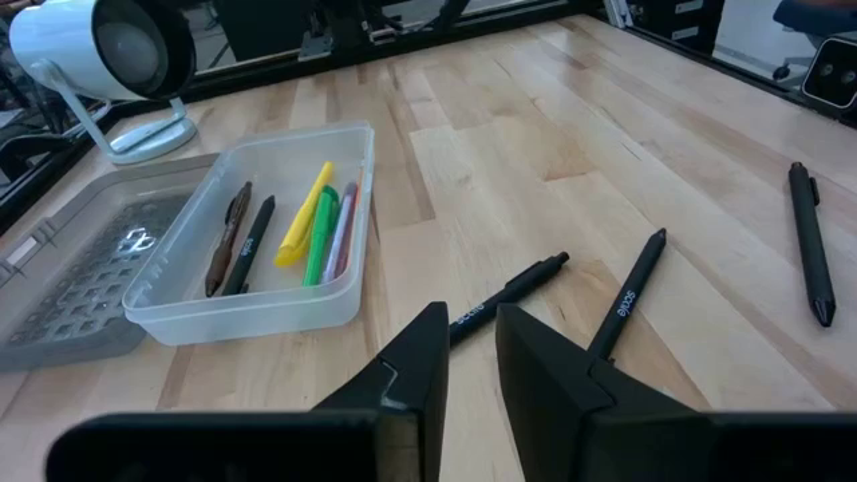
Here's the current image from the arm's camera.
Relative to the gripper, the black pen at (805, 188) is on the right.
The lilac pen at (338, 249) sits 201 mm from the gripper's fingertips.
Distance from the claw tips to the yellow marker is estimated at 222 mm.
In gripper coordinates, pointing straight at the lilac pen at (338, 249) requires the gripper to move down.
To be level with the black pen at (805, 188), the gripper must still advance 178 mm.
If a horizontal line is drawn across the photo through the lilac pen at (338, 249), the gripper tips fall below it.
